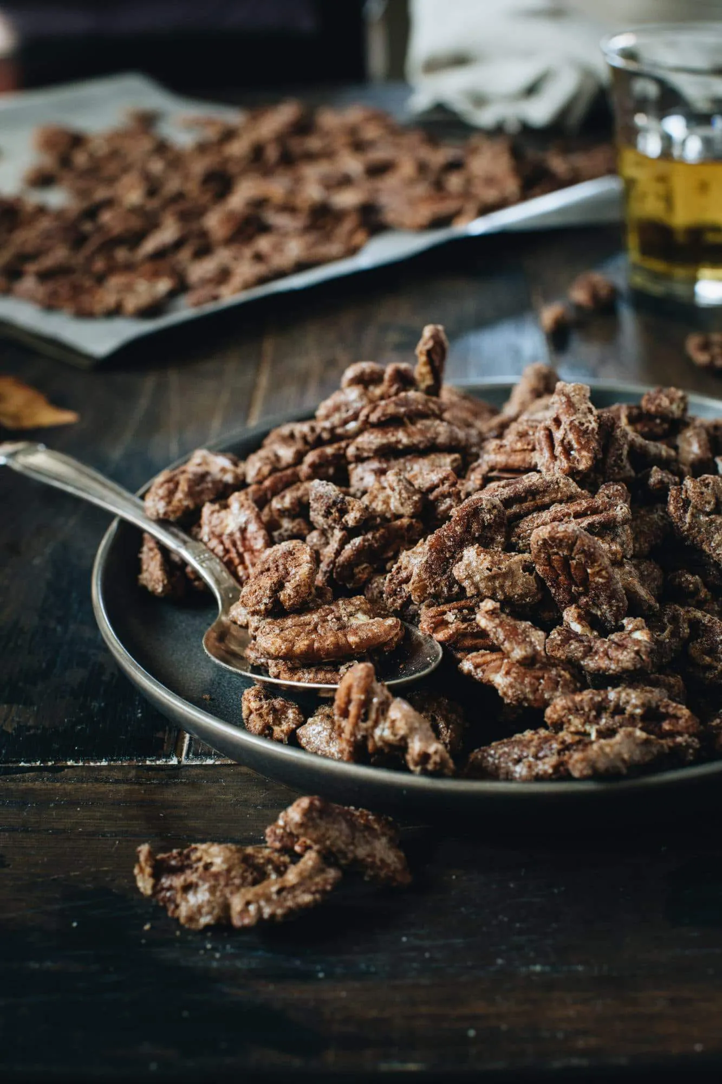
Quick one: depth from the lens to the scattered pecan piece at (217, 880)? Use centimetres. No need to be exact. The scattered pecan piece at (217, 880) sits about 29 centimeters away.
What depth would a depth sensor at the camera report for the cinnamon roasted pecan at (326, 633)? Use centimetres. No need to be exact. Its depth is about 31 centimeters.
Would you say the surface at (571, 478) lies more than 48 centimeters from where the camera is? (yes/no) no
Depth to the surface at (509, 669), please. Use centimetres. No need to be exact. Maybe 30 centimeters.
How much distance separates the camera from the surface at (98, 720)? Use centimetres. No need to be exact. Depth: 34 centimeters.
